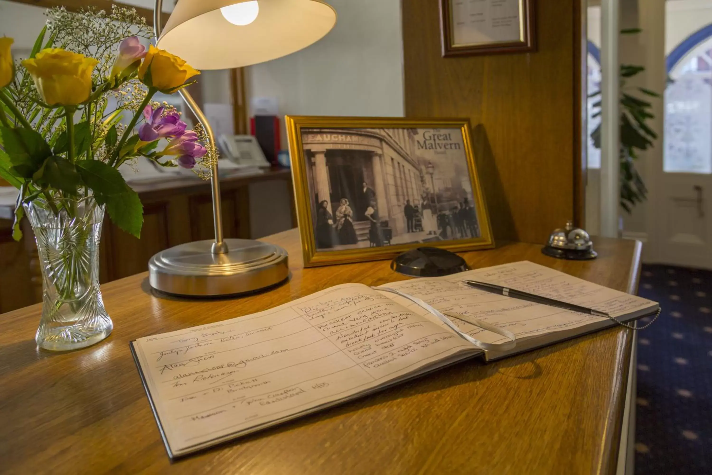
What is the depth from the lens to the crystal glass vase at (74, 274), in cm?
62.8
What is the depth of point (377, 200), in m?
1.037
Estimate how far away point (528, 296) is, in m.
0.742
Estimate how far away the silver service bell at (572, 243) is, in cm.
99.7
